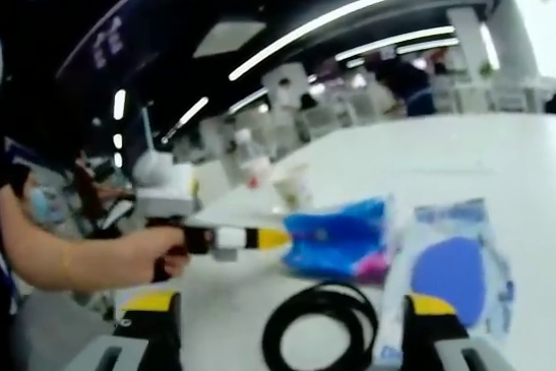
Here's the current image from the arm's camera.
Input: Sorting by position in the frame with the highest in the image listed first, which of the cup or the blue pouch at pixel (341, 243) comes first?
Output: the cup
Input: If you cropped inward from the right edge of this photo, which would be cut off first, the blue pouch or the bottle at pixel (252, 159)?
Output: the blue pouch
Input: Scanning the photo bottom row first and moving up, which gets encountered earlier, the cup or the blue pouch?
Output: the blue pouch
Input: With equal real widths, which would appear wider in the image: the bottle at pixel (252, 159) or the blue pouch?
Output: the blue pouch
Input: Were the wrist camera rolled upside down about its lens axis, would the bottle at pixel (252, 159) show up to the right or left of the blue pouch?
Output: right
